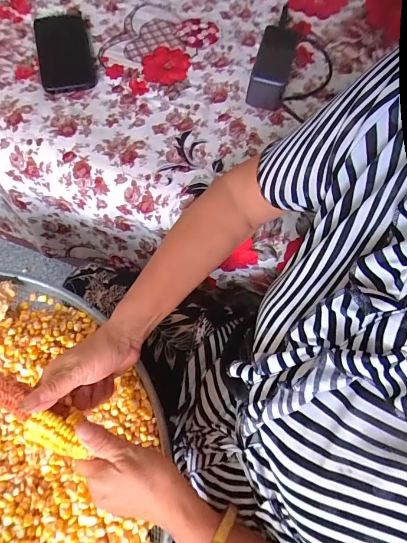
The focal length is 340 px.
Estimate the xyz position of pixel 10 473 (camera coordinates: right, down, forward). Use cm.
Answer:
(-21.5, 22.4, 38.1)

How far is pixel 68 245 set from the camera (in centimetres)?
63.3

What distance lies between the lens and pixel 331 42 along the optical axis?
0.584 metres

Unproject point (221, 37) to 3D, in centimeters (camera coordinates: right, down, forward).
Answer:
(3.0, -38.9, 56.9)

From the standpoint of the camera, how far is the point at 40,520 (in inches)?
14.20

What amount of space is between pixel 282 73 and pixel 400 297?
41.8 cm

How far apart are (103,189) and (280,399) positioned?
34.8cm

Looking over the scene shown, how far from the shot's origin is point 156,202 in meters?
0.453

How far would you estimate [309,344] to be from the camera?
0.836 ft

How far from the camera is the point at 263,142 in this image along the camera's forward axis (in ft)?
1.618

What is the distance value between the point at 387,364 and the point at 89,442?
0.819 feet

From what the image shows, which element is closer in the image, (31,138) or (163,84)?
(31,138)

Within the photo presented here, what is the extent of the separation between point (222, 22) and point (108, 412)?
2.073 feet

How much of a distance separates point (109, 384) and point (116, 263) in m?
0.328

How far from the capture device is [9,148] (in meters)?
0.460

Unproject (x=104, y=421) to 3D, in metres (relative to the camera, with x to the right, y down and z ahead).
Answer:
(-0.114, 0.172, 0.393)

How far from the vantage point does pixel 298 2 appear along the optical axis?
0.626 meters

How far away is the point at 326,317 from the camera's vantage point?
0.813 feet

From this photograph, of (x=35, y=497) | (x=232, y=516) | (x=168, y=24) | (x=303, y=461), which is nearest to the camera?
(x=303, y=461)

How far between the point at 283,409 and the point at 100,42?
0.595 meters

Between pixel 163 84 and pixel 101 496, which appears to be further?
pixel 163 84

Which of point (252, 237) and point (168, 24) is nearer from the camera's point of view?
point (252, 237)

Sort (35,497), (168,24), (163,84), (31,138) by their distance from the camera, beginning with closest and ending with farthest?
(35,497), (31,138), (163,84), (168,24)
